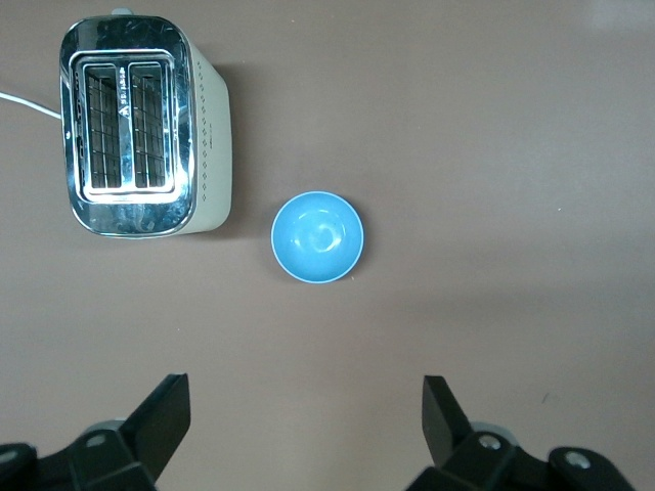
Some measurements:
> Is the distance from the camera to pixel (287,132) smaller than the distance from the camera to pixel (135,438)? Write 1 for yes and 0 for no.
0
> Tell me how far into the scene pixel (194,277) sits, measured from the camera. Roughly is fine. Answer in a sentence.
The depth is 25 inches.
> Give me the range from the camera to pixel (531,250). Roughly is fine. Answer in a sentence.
That's 25 inches.
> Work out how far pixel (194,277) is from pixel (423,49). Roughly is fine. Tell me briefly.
approx 20 inches
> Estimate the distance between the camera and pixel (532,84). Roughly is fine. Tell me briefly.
Depth: 24 inches.
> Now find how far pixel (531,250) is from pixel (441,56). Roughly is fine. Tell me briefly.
Approximately 13 inches.
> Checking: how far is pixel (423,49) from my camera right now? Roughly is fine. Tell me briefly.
Estimated at 24 inches.
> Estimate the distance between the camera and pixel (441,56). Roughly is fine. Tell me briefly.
About 24 inches.
